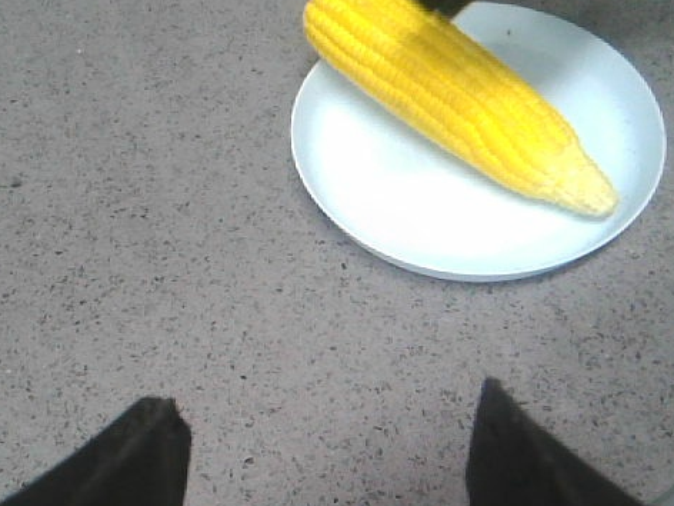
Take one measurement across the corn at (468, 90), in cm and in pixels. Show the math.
Physical span ≈ 4.7 cm
Endpoints: (431, 139), (494, 56)
Span in pixels = √((494 - 431)² + (139 - 56)²) = 104 px
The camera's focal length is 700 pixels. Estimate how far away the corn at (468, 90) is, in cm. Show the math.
Depth = focal length × physical span / span in pixels = 700 × 4.7 / 104 = 31.6 cm
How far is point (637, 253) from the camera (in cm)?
32.9
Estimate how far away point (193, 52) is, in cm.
42.2
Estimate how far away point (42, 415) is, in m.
0.303
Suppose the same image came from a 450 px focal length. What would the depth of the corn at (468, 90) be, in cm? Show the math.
Depth = focal length × physical span / span in pixels = 450 × 4.7 / 104 = 20.3 cm
